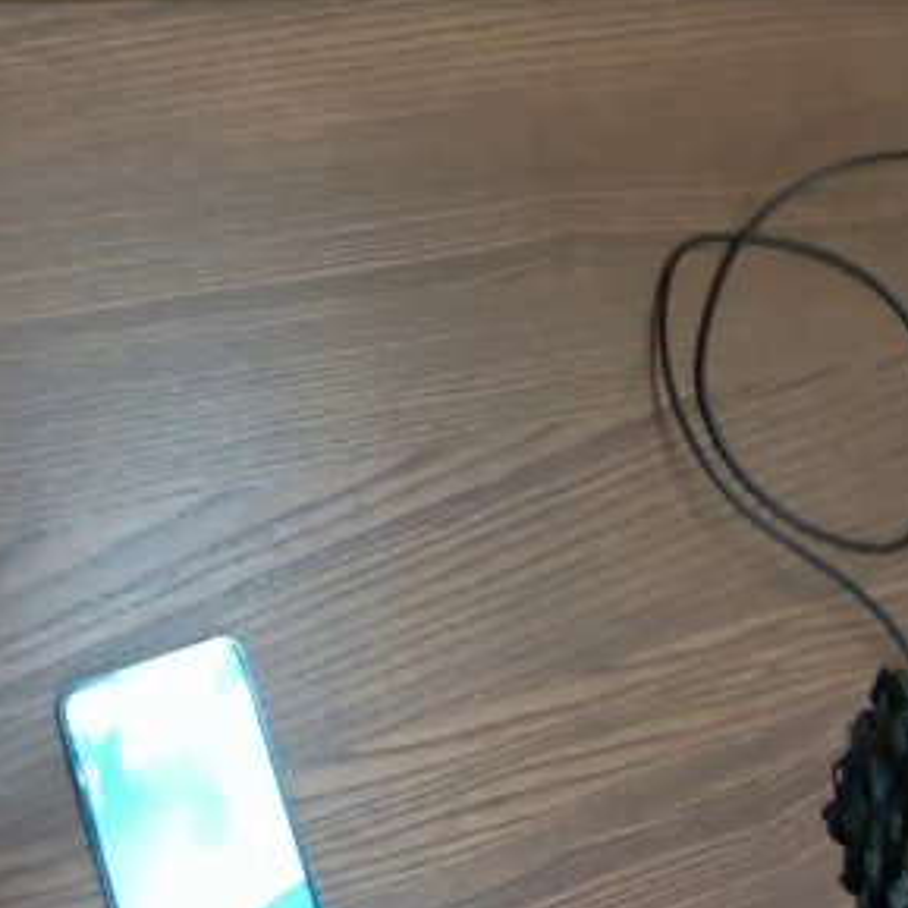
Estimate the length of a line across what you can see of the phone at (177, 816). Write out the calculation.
True size ≈ 7.5 cm
Endpoints: (93, 841), (280, 788)
Size in the image = √((280 - 93)² + (841 - 788)²) = 194 px
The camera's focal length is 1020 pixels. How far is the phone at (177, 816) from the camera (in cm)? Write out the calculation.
Distance = focal length × true size / size in the image = 1020 × 7.5 / 194 = 39.4 cm
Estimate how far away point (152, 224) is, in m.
0.484
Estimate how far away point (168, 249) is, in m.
0.482
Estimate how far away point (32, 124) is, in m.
0.480
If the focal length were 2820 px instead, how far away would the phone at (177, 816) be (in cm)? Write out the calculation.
Distance = focal length × true size / size in the image = 2820 × 7.5 / 194 = 109.0 cm
